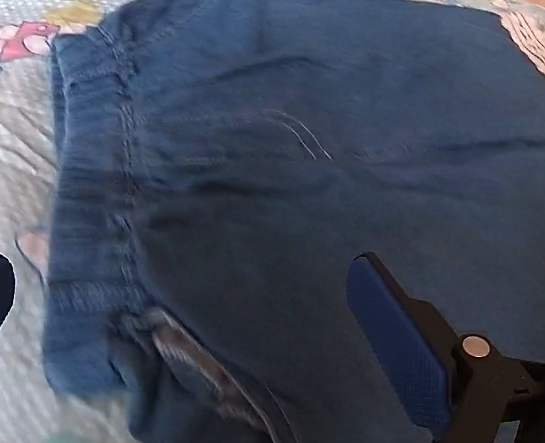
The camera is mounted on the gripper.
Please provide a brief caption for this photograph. Gripper above a blue garment on patterned fabric
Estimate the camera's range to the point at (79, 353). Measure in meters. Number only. 0.14
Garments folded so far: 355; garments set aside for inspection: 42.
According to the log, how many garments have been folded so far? According to the log, 355 garments have been folded so far.
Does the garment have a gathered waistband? Yes, the garment has a gathered waistband.
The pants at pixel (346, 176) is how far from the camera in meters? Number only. 0.21
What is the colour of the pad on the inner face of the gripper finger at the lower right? Dark blue
